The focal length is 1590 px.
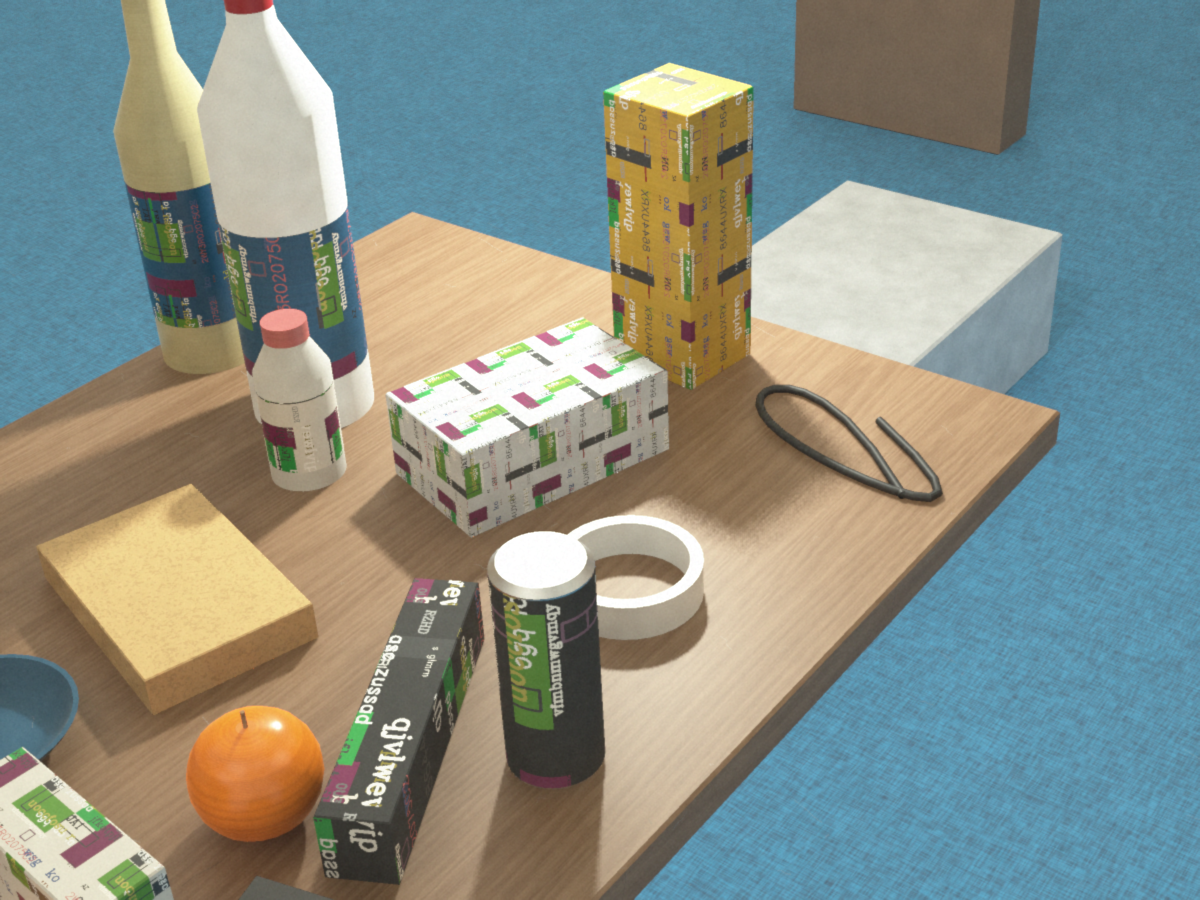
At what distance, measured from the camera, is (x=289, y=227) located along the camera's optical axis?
41.33 inches

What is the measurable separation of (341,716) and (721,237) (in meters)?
0.445

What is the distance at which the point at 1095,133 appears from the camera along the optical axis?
3.339 m

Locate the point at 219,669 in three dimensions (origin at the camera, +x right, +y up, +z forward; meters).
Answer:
(-0.217, -0.125, 0.909)

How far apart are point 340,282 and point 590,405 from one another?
0.200 meters

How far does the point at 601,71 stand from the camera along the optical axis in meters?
3.777

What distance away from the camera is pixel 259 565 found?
3.164ft

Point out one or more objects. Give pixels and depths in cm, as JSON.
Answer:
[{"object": "bottle", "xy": [283, 197], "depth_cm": 103.8}]

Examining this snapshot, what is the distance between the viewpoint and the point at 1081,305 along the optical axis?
271.9cm

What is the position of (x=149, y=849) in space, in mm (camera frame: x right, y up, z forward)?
(-229, -203, 811)

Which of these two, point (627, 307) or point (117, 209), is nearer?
point (627, 307)

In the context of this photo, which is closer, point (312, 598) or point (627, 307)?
point (312, 598)

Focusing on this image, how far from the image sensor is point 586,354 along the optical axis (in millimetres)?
1086

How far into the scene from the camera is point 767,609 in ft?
3.119

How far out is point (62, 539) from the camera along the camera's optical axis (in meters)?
0.996

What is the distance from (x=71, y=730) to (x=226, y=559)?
0.139m

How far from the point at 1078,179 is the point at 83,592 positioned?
102.64 inches

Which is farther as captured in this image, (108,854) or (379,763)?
(379,763)
